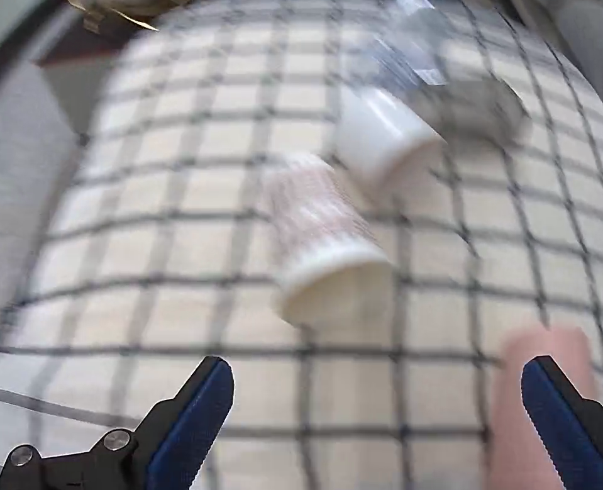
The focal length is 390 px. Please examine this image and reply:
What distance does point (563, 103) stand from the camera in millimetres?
354

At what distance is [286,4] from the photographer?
42.2cm

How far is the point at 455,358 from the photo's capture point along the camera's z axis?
235mm

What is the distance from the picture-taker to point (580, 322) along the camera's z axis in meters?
0.241

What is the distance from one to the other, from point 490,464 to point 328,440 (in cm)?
10.8

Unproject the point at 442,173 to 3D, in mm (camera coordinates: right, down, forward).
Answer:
(117, -61, 304)

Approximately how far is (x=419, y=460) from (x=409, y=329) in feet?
0.290

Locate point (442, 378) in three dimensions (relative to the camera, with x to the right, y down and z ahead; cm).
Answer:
(9.0, 8.8, 23.0)

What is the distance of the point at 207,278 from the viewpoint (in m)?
0.264

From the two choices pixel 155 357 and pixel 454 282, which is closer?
pixel 155 357

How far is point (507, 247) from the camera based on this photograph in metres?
0.273

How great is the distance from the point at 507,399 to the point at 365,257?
12.2 centimetres

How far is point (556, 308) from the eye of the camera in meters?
0.248

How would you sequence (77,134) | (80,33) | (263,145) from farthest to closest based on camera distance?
(77,134)
(80,33)
(263,145)

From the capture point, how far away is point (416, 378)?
231 millimetres

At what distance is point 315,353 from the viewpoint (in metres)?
0.240

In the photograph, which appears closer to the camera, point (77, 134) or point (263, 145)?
point (263, 145)

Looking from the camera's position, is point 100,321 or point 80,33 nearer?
point 100,321

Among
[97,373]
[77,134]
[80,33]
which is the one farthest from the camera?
[77,134]

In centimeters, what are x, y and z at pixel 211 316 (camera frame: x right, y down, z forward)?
(-6.1, 4.7, 25.2)

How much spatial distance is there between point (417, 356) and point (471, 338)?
0.042 metres

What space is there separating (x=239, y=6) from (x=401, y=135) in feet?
1.080

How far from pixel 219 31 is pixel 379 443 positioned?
435mm
